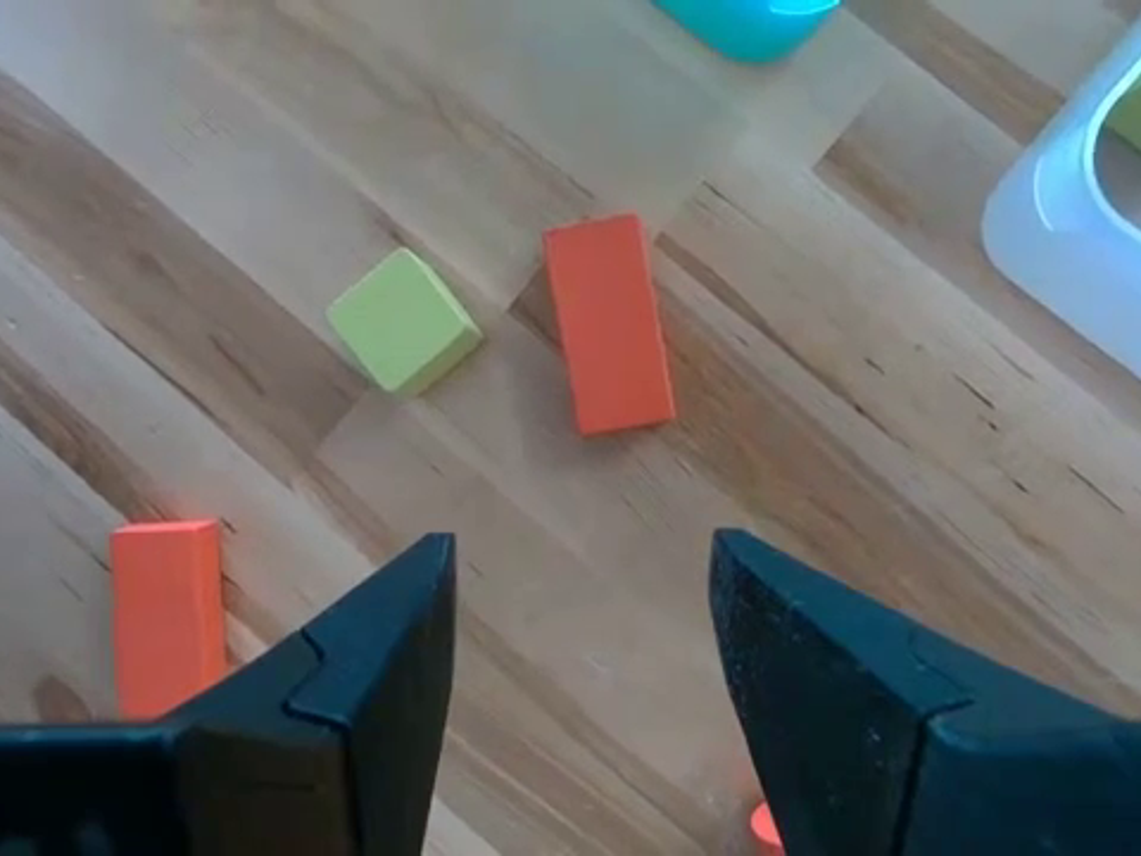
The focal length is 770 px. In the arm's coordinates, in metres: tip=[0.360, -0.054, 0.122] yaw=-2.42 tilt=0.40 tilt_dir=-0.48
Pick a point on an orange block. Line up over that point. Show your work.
Orange block: pixel (595, 250)
Spot straight below the gripper: (619, 498)
Offset right in the image ≈ -0.006 m
Offset up in the image ≈ 0.073 m
Image right, in the arm's axes = (cos(yaw), sin(yaw)) = (cos(-2.42), sin(-2.42)) = (-0.751, -0.661)
Image up, in the arm's axes = (-sin(yaw), cos(yaw)) = (0.661, -0.751)
Move = offset right · image right + offset up · image up = -0.006 · (-0.751, -0.661) + 0.073 · (0.661, -0.751) = (0.053, -0.051) m
Goal = tip + move = (0.360, -0.054) + (0.053, -0.051) = (0.413, -0.105) m
Distance to move = √(0.053² + (-0.051)²) = 0.074 m
Lined up before the move (within 0.02 m)? 0.074 ≥ 0.02, so no
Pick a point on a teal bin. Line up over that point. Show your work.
Teal bin: pixel (766, 39)
Spot straight below the gripper: (619, 498)
Offset right in the image ≈ 0.041 m
Offset up in the image ≈ 0.129 m
Image right, in the arm's axes = (cos(yaw), sin(yaw)) = (cos(-2.42), sin(-2.42)) = (-0.751, -0.661)
Image up, in the arm's axes = (-sin(yaw), cos(yaw)) = (0.661, -0.751)
Move = offset right · image right + offset up · image up = 0.041 · (-0.751, -0.661) + 0.129 · (0.661, -0.751) = (0.054, -0.124) m
Goal = tip + move = (0.360, -0.054) + (0.054, -0.124) = (0.414, -0.178) m
Distance to move = √(0.054² + (-0.124)²) = 0.135 m
Lined up before the move (within 0.02 m)? 0.135 ≥ 0.02, so no
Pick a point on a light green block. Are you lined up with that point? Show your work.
Light green block: pixel (400, 322)
Spot straight below the gripper: (619, 498)
Offset right in the image ≈ -0.059 m
Offset up in the image ≈ 0.051 m
Image right, in the arm's axes = (cos(yaw), sin(yaw)) = (cos(-2.42), sin(-2.42)) = (-0.751, -0.661)
Image up, in the arm's axes = (-sin(yaw), cos(yaw)) = (0.661, -0.751)
Move = offset right · image right + offset up · image up = -0.059 · (-0.751, -0.661) + 0.051 · (0.661, -0.751) = (0.078, 0.001) m
Goal = tip + move = (0.360, -0.054) + (0.078, 0.001) = (0.438, -0.053) m
Distance to move = √(0.078² + 0.001²) = 0.078 m
Lined up (within 0.02 m)? 0.078 ≥ 0.02, so no
